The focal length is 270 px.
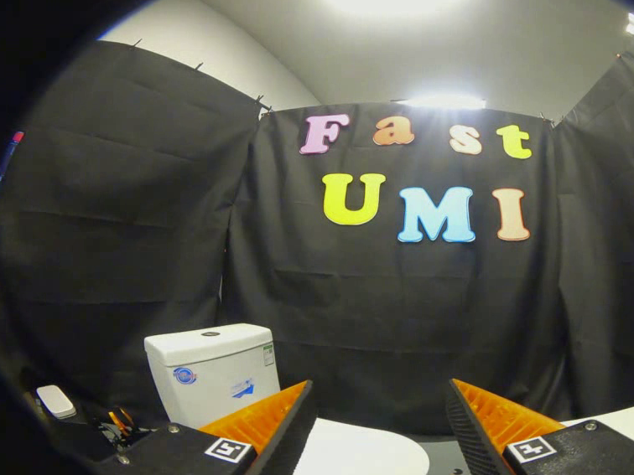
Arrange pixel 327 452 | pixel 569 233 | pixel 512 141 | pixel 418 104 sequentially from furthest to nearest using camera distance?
pixel 418 104 > pixel 512 141 > pixel 569 233 > pixel 327 452

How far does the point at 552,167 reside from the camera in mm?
967

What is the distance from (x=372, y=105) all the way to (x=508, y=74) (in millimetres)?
1624

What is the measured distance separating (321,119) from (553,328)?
1850 millimetres

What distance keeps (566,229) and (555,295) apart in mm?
359

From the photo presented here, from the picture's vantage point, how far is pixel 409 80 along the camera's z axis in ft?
7.324

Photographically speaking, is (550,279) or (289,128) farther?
(289,128)

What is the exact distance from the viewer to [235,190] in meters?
1.537

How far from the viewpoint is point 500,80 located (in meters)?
1.736

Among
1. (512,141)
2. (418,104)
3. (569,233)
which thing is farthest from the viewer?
(418,104)

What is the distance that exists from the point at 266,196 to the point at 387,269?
2.569 feet

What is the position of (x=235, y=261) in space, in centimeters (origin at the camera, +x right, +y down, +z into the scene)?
(-44.7, 13.7, 140.8)

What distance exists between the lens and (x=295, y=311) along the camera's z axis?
4.218ft

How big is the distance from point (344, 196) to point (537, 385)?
4.842 feet

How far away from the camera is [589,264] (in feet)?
2.085

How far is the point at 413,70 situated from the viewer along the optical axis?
6.826 feet

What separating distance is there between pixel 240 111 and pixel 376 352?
178.0 cm

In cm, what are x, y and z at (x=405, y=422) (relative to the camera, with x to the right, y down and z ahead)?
(36.7, 105.2, 97.9)

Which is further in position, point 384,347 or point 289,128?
point 289,128

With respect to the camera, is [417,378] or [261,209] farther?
[261,209]

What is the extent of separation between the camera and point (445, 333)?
1.025 metres

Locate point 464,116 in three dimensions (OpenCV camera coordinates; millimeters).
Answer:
(808, -871, 1293)

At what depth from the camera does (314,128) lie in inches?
61.79
